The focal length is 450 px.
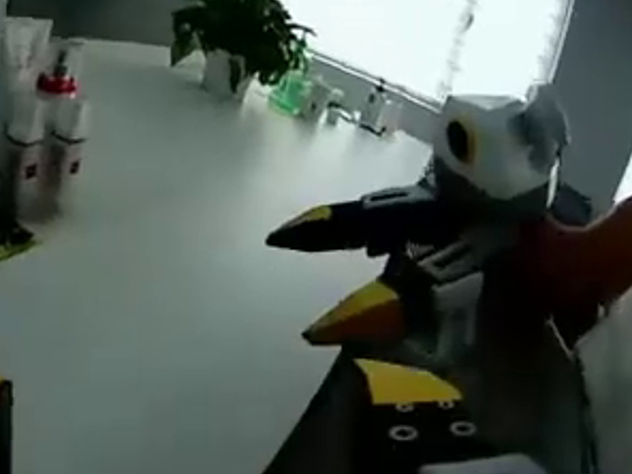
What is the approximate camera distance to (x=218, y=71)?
1138 mm

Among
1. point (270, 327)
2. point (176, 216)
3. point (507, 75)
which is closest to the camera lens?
point (270, 327)

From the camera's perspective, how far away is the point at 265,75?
1.269 metres

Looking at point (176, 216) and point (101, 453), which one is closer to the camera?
point (101, 453)

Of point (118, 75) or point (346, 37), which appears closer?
point (118, 75)

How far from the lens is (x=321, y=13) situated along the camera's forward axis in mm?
2453

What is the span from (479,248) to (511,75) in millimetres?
2408

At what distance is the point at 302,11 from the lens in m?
2.476

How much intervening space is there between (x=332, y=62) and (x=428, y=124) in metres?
0.657

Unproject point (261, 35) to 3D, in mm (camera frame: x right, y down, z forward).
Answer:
(-129, -542, 1130)

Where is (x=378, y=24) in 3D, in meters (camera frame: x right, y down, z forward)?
(0.422, -1.179, 2.386)

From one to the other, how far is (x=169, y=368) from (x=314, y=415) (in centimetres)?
12.7

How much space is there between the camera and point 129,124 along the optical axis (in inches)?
27.81

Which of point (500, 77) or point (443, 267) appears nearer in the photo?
point (443, 267)

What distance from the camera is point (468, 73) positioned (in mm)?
2338

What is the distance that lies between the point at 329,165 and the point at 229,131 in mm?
235

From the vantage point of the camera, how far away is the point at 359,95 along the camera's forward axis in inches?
97.38

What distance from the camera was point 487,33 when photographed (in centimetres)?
223.1

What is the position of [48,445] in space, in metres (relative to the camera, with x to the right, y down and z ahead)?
(-0.142, 0.129, 0.208)

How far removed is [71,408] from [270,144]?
79.3 cm

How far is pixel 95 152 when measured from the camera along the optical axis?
0.559m

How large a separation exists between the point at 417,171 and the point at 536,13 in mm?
1575

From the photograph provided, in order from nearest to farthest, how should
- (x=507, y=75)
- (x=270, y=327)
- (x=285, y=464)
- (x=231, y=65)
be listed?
(x=285, y=464), (x=270, y=327), (x=231, y=65), (x=507, y=75)
